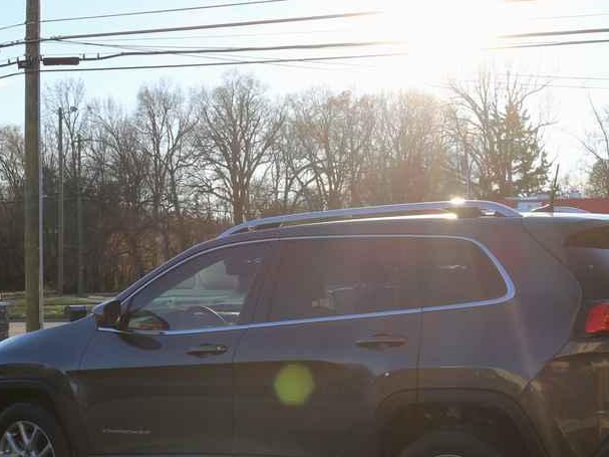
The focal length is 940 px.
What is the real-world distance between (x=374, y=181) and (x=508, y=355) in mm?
68331

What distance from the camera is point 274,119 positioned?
246 feet

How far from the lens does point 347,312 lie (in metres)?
5.21

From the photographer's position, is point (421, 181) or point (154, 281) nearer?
point (154, 281)

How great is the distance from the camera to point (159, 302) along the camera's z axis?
6.11 meters

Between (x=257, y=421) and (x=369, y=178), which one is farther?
(x=369, y=178)

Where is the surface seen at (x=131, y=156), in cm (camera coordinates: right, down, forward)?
(-1337, -559, 7375)

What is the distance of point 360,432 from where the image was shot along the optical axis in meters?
4.96

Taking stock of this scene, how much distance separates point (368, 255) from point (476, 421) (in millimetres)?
1131

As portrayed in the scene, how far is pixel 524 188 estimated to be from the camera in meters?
70.7

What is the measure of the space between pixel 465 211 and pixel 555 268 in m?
0.67

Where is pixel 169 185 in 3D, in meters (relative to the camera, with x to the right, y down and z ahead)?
(-10.47, -3.33, 73.38)

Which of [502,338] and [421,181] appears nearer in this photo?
[502,338]

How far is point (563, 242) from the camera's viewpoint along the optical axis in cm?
472

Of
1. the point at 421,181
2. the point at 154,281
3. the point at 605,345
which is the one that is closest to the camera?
the point at 605,345

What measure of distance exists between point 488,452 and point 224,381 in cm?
168

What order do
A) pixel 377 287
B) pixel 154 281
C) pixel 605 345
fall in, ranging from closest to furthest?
pixel 605 345 < pixel 377 287 < pixel 154 281

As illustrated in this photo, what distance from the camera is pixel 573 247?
15.5 feet

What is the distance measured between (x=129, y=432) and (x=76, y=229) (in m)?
67.8

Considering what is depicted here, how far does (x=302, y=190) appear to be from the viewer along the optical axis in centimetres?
7487

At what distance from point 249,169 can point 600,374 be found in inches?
2758

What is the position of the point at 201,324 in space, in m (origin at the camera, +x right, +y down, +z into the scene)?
(-0.64, 0.60, 5.83)

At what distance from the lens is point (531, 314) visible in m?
4.55
